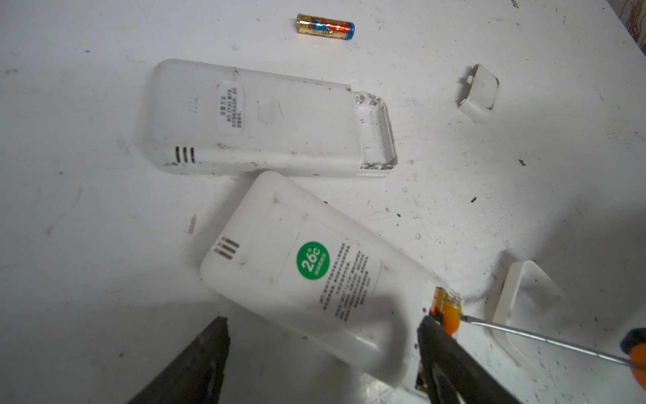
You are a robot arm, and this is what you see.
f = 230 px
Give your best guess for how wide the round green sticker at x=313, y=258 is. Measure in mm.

15 mm.

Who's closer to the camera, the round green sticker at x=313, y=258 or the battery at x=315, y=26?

The round green sticker.

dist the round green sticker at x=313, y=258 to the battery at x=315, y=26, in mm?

147 mm.

